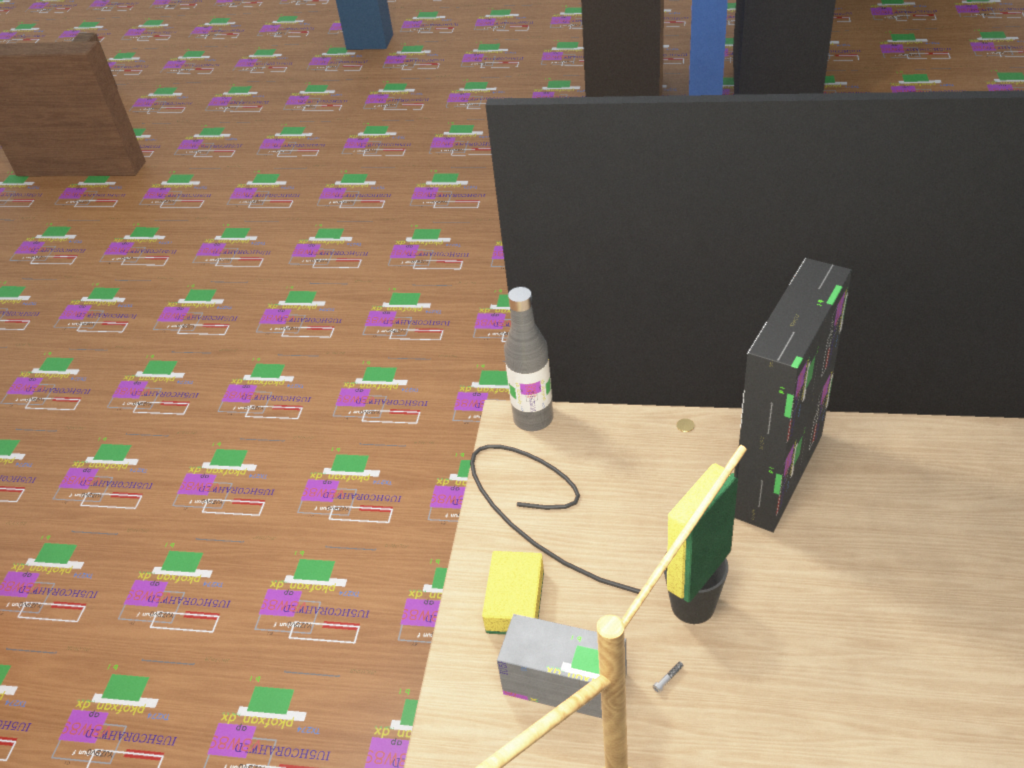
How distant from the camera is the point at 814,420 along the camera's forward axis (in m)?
1.297

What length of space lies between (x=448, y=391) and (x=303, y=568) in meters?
0.603

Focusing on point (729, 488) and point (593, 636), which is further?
point (593, 636)

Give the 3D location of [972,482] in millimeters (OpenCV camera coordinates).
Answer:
(604, 129, 1315)

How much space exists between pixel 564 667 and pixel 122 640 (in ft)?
4.450

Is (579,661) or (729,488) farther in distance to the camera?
(579,661)

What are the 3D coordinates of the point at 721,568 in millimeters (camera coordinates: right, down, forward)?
(246, 217, 1177)

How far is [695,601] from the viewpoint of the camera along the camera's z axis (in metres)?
1.154

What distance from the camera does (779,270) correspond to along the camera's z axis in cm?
163.1

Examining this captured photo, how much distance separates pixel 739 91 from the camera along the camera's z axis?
10.463ft

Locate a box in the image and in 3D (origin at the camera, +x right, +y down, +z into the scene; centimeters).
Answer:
(789, 391), at (30.8, 0.8, 111.3)

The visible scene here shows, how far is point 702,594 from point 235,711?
1187mm

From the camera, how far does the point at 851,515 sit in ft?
4.249

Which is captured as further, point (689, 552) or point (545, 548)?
point (545, 548)

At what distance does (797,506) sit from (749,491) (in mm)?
98

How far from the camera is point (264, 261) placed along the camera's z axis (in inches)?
119.43

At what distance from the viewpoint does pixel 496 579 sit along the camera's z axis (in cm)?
122.7

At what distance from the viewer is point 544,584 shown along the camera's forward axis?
1.262 metres
